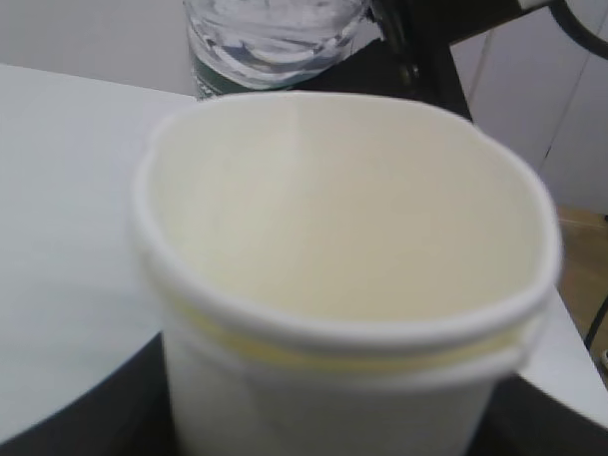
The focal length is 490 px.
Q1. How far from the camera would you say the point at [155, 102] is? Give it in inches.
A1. 19.5 inches.

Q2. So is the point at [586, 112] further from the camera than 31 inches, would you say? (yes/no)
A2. Yes.

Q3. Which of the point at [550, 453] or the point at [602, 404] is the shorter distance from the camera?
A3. The point at [550, 453].

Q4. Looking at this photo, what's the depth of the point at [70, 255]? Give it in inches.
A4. 10.8 inches.

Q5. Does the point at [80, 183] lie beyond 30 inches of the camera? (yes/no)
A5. No.

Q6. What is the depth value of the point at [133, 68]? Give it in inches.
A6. 33.0 inches.

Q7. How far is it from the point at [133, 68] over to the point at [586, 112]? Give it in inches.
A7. 62.5 inches.

